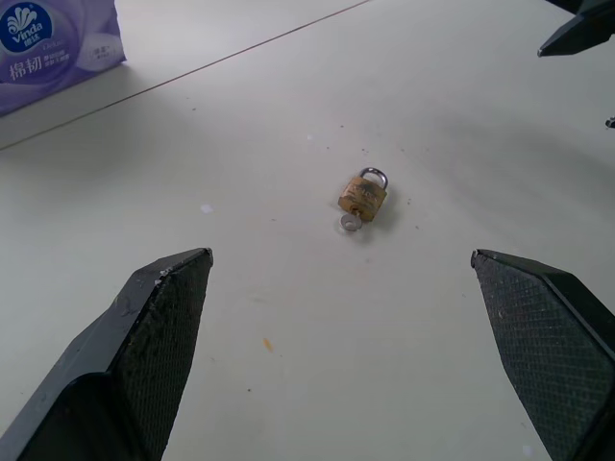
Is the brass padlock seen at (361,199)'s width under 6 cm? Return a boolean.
True
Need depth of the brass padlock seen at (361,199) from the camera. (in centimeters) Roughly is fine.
It's roughly 23 cm from the lens.
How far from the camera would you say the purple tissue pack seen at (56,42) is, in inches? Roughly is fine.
It's 9 in away.
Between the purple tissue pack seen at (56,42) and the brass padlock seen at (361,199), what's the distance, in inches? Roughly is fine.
Approximately 9 in.
